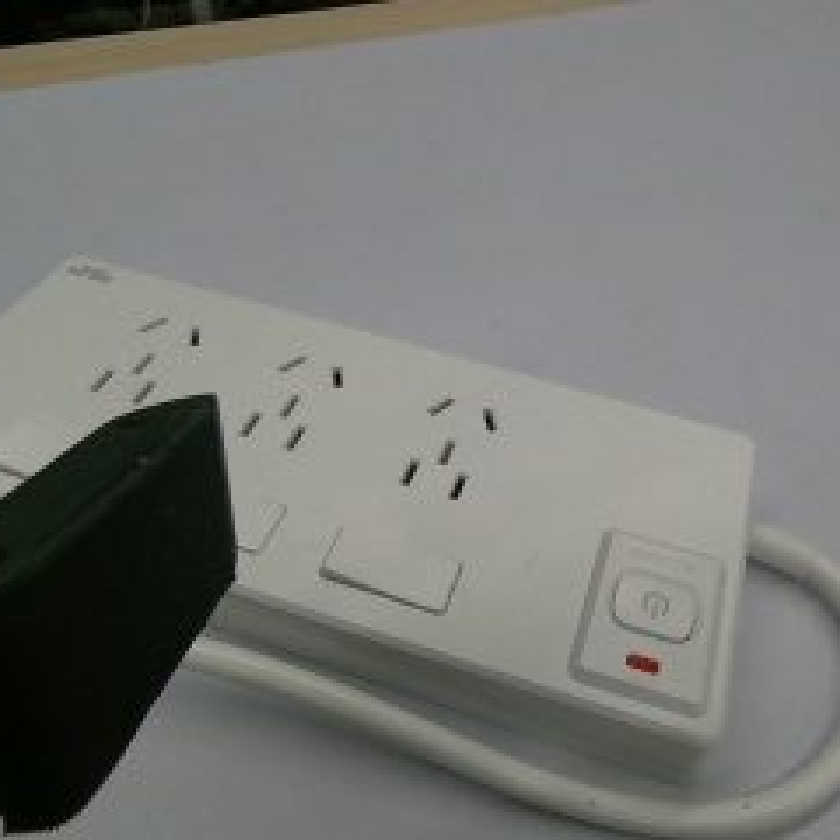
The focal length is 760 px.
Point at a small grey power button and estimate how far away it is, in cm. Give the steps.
Pixel: (656, 607)
Endpoints: (615, 594), (695, 618)
Size in the image = sqrt((695 - 615)^2 + (618 - 594)^2) = 84 px
Actual size ≈ 1.8 cm
Distance from the camera = focal length * actual size / size in the image = 760 * 1.8 / 84 = 16.3 cm
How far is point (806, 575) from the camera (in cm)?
19.7
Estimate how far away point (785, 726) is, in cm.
17.7
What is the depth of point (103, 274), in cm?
22.5
